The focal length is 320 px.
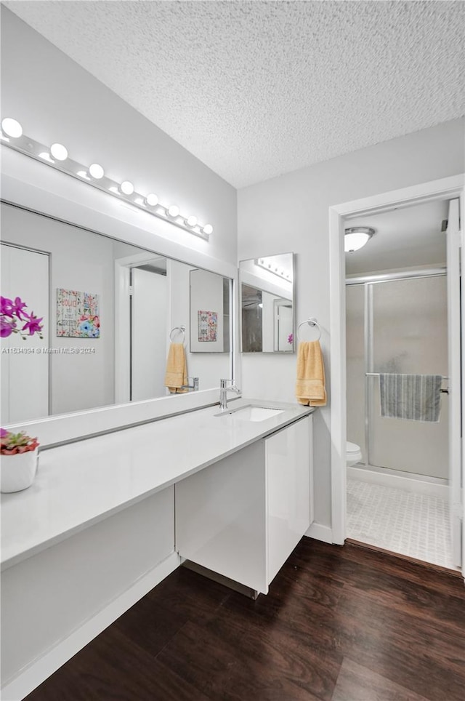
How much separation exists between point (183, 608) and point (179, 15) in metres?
2.47

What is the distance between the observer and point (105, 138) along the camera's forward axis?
1490 millimetres

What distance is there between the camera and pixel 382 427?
3182 millimetres

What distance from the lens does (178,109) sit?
164 centimetres

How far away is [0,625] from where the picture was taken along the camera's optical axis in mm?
1101

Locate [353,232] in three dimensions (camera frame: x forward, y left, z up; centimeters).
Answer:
(249, -93, 91)

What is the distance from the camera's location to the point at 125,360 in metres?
1.59

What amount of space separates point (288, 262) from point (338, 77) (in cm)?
98

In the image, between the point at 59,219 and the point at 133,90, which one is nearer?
the point at 59,219

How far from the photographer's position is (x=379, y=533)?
7.03 ft

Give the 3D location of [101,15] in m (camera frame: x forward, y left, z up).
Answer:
(1.19, 0.48, 1.22)

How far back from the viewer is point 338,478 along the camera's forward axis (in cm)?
203

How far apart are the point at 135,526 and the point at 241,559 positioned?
54 centimetres

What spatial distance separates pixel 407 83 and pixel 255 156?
2.84 feet

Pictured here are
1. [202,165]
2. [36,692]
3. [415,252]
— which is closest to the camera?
[36,692]

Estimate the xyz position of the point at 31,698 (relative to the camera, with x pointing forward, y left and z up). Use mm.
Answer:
(1140, 706, -1221)

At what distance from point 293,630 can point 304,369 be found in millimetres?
1294

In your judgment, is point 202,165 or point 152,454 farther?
point 202,165

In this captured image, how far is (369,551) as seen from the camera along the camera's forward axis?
77.2 inches

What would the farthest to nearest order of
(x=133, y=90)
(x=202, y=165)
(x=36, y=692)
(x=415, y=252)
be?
(x=415, y=252) → (x=202, y=165) → (x=133, y=90) → (x=36, y=692)

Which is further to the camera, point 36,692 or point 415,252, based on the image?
point 415,252

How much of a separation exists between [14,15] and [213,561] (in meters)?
2.44

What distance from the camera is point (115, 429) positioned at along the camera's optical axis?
4.97ft
